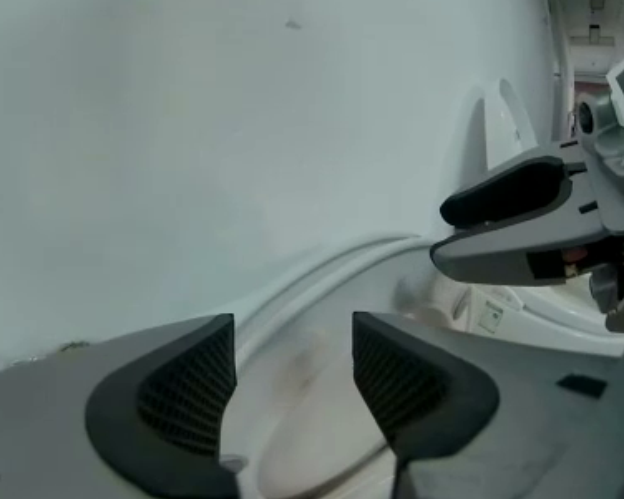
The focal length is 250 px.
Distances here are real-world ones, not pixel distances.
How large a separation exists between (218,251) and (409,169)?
1.448ft

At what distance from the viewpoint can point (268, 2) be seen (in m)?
0.232

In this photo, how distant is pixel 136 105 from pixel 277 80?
190 mm

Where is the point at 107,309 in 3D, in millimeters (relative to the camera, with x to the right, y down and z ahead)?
(-276, 96, 289)

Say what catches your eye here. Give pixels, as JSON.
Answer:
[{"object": "white toilet seat", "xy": [294, 474]}]

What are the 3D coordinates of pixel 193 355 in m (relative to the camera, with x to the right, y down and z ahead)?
(-0.033, 0.031, 0.067)

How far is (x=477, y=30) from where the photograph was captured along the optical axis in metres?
0.524

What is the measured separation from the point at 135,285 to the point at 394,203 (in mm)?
511

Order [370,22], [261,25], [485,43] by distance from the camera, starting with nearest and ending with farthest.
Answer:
[261,25] → [370,22] → [485,43]

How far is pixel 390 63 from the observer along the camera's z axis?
39.0 cm

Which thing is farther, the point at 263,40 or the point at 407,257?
the point at 263,40

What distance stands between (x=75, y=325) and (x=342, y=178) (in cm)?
47.9

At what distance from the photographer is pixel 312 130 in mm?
356

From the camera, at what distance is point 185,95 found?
0.238 metres

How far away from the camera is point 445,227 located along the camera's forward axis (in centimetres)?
75.1

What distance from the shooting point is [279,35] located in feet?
0.863

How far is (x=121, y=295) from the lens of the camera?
294mm

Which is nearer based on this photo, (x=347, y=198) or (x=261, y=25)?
(x=261, y=25)
